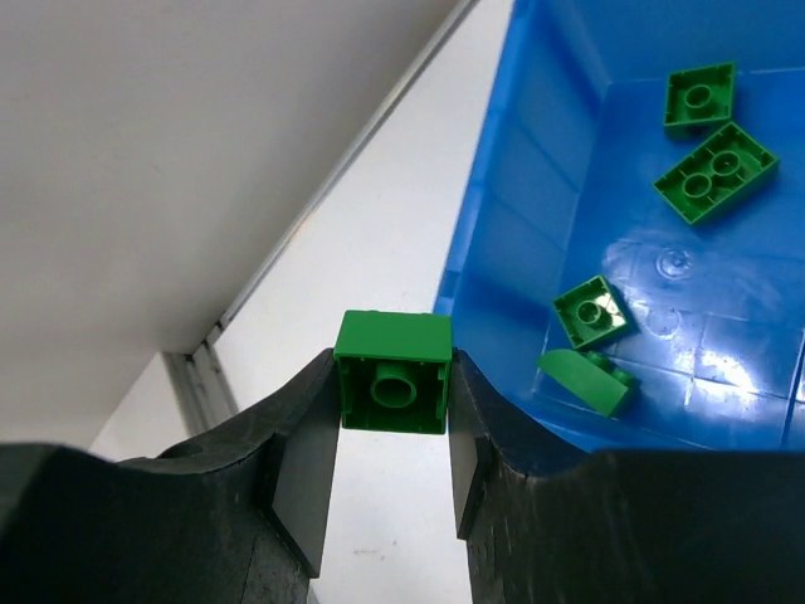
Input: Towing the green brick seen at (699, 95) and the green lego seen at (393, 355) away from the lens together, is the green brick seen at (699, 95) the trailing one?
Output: No.
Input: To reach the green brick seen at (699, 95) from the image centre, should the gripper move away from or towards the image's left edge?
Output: Away from.
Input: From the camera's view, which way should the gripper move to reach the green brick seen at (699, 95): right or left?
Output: Right.
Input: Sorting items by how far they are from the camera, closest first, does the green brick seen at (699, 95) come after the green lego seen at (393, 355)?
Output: Yes.
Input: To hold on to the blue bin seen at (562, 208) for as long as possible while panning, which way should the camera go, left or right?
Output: Right.
